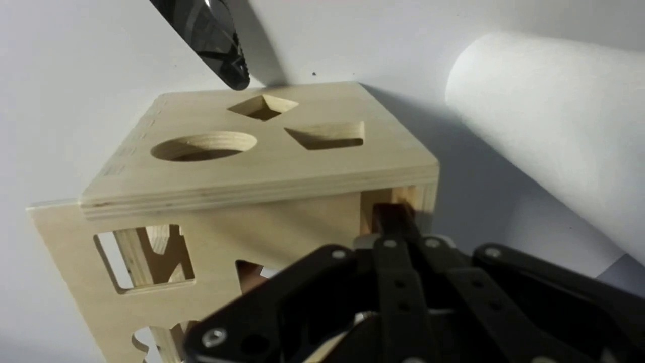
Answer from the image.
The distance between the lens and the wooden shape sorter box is 140 millimeters.
